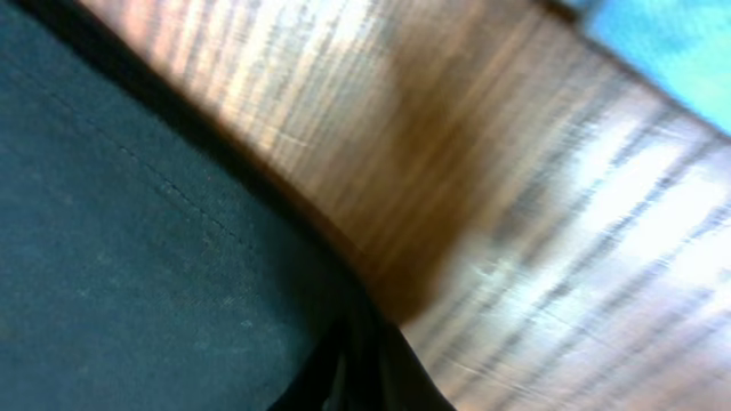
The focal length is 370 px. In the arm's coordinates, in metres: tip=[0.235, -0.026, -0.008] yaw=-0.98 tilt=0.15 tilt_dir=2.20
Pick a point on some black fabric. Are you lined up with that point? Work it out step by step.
Black fabric: at (178, 289)
Going straight down, the gripper lands at: (362, 333)
Gap right in the picture ≈ -0.051 m
Gap up in the picture ≈ 0.007 m
Picture right, in the arm's axes = (cos(yaw), sin(yaw)) = (cos(-0.98), sin(-0.98)) = (0.557, -0.830)
Picture up, in the arm's axes = (-sin(yaw), cos(yaw)) = (0.830, 0.557)
Move = gap right · picture right + gap up · picture up = -0.051 · (0.557, -0.830) + 0.007 · (0.830, 0.557) = (-0.023, 0.046) m
New position = tip + move = (0.235, -0.026) + (-0.023, 0.046) = (0.212, 0.020) m
Length of the move = √((-0.023)² + 0.046²) = 0.051 m
Lined up (within 0.02 m)? 0.051 ≥ 0.02, so no
